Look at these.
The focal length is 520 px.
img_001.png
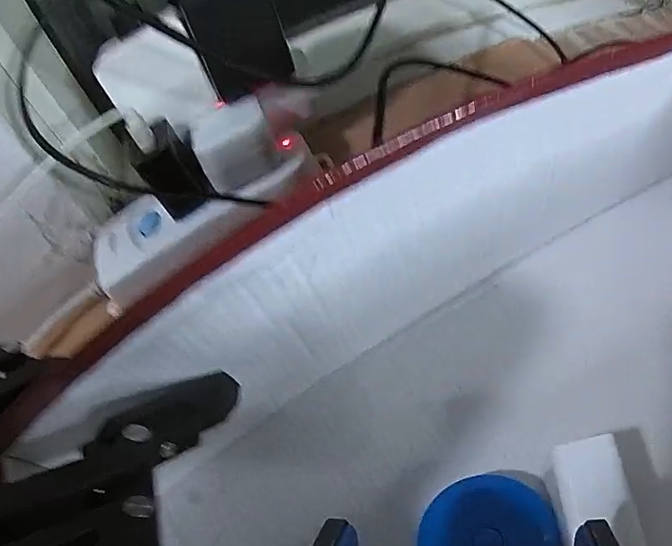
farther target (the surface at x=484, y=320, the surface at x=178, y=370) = the surface at x=484, y=320
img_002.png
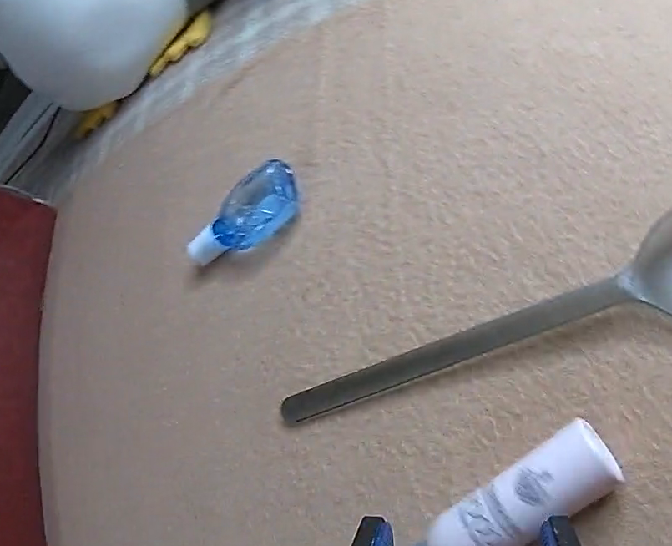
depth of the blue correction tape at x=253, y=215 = 0.207 m
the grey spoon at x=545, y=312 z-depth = 0.136 m
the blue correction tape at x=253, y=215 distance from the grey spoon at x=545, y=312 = 0.121 m
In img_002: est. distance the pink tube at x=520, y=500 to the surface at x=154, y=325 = 0.192 m
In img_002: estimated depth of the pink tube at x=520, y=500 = 0.109 m
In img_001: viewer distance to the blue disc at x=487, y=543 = 0.147 m
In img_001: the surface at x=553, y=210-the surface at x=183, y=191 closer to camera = the surface at x=553, y=210
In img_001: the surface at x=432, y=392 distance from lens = 0.194 m
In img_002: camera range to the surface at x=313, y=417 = 0.173 m
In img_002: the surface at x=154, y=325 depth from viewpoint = 0.243 m
